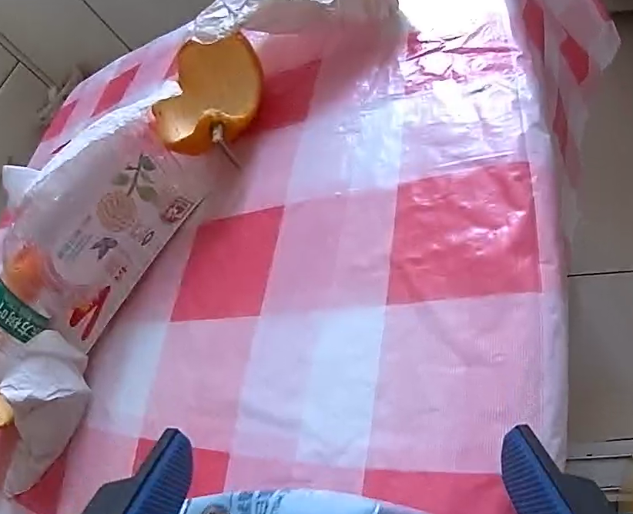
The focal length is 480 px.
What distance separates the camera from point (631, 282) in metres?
0.495

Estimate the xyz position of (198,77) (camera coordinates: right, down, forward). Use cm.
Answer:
(-6.6, -10.1, 24.5)

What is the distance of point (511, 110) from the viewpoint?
17.3 cm

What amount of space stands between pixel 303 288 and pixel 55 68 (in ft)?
5.126

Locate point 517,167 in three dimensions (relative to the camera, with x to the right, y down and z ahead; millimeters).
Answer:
(71, -34, 157)

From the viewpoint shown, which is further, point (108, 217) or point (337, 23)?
point (337, 23)

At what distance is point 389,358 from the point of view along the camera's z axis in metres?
0.144

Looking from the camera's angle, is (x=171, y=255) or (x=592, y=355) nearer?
(x=171, y=255)

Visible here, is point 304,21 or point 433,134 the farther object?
point 304,21

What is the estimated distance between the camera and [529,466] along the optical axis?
0.086m

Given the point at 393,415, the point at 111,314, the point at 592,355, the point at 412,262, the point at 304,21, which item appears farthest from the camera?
the point at 592,355

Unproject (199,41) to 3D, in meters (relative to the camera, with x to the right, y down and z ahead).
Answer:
(-0.070, -0.129, 0.255)

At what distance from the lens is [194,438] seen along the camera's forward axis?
16.4 cm

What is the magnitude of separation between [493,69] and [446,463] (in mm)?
165

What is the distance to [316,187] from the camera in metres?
0.203

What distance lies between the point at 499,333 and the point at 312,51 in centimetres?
20.1

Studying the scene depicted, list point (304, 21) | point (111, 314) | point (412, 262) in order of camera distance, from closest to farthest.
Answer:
point (412, 262) < point (111, 314) < point (304, 21)

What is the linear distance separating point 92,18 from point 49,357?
133.1 centimetres

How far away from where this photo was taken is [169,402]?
17.9 cm

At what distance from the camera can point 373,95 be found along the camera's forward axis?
218 millimetres

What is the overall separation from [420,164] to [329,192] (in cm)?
4.0

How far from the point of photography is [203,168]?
0.234 metres

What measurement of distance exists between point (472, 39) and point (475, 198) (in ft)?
0.333
